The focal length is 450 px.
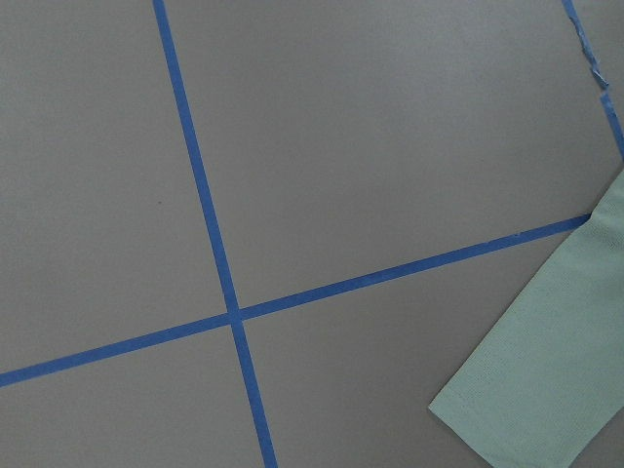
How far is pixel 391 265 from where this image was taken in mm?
402

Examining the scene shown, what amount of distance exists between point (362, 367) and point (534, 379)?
0.498 feet

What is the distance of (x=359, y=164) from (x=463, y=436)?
0.825ft

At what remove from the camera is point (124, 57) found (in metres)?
0.41

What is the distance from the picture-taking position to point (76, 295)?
1.238ft

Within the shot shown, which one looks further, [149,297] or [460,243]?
[460,243]

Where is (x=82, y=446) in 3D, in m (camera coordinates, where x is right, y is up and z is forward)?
(-0.183, -0.167, 0.360)

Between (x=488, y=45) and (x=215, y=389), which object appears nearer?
(x=215, y=389)

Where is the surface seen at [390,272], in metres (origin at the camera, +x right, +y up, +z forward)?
(0.069, -0.032, 0.401)

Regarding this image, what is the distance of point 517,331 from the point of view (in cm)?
40.0

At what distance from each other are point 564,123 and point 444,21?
6.00 inches

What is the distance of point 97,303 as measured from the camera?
378 mm

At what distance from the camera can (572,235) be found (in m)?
0.42

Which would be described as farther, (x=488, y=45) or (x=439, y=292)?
(x=488, y=45)

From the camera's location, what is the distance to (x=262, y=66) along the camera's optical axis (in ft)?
1.39

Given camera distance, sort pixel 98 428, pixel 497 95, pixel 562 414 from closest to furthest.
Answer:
pixel 98 428 → pixel 562 414 → pixel 497 95

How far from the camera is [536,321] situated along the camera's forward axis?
1.320 feet

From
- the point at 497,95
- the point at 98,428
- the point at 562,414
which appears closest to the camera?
the point at 98,428

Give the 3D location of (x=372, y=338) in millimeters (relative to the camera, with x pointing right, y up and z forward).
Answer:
(52, -88, 390)

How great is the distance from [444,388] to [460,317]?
0.205ft

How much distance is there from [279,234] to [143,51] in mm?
211

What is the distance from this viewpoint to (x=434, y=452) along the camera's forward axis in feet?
1.24

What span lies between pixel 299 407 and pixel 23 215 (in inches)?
11.17
